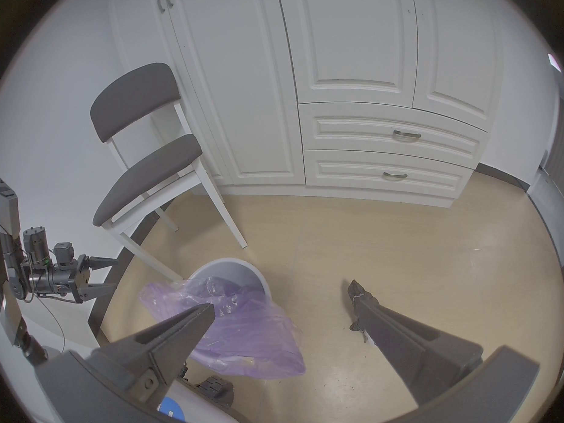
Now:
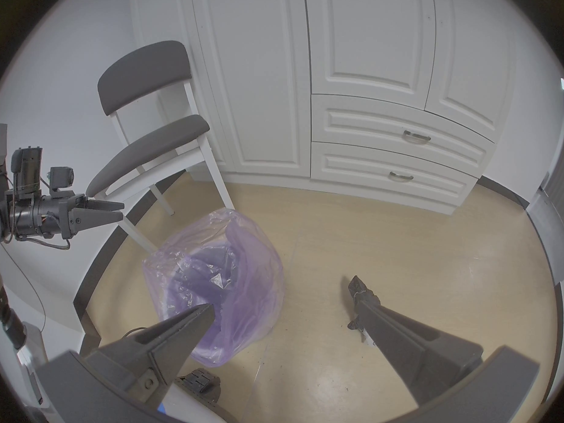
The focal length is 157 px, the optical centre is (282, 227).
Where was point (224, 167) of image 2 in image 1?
[222, 181]
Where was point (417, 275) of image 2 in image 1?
[417, 273]
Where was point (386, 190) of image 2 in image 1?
[381, 189]
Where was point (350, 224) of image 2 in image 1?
[348, 227]
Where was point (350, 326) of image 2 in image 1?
[352, 328]
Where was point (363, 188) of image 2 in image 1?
[358, 190]
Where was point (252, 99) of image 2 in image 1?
[242, 114]
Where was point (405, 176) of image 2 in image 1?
[399, 174]
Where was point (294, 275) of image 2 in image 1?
[296, 282]
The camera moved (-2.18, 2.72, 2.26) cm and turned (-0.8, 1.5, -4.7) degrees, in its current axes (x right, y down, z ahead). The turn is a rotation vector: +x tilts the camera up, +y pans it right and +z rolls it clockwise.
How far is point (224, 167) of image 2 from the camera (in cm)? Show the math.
In image 1: (222, 181)
Lens distortion: small
Without the rotation = (222, 181) rotated by (0.8, -1.5, 4.7) degrees = (221, 173)
Parallax in y = 173 - 167 = 6 px, too small to triangulate
Depth ≈ 80.6 cm
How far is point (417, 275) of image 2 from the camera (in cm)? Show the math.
In image 1: (417, 273)
Lens distortion: too large to triangulate
Depth ≈ 45.0 cm
